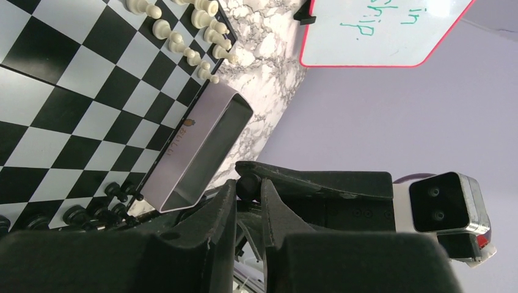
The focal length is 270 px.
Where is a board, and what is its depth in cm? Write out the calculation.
Pixel: (366, 33)
Edge pixels: (305, 33), (447, 33)
Apparent span = 447 − 305 = 142 px
True span ≈ 29.4 cm
Distance = focal length × true span / apparent span = 270 × 29.4 / 142 = 55.9 cm
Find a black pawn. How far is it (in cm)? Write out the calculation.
Pixel: (112, 190)
Edge pixels: (108, 185), (124, 201)
Apparent span = √((124 − 108)² + (201 − 185)²) = 23 px
True span ≈ 2.4 cm
Distance = focal length × true span / apparent span = 270 × 2.4 / 23 = 28.2 cm
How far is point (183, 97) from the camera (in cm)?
30.7
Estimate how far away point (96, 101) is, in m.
0.207
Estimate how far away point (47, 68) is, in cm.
16.3
